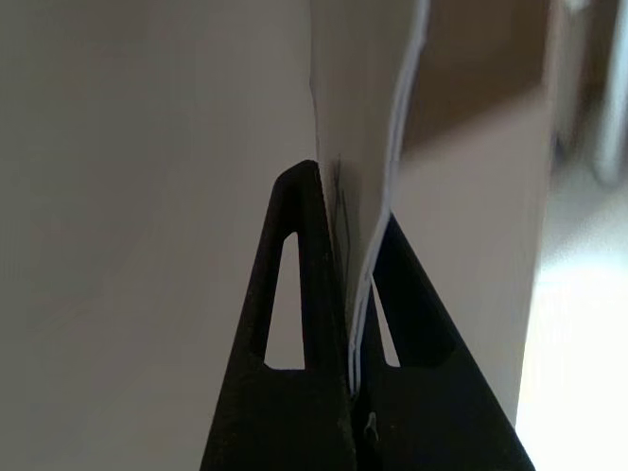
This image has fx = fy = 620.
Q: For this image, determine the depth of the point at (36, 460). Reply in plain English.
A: The camera is 266 mm from the point at (36, 460).
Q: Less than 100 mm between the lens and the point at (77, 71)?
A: no
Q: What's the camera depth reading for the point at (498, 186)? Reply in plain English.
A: About 314 mm from the camera.
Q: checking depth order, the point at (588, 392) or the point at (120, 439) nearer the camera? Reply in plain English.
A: The point at (120, 439) is nearer.
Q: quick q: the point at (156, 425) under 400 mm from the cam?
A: yes
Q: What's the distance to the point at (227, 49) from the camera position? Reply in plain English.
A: I'd estimate 191 mm.
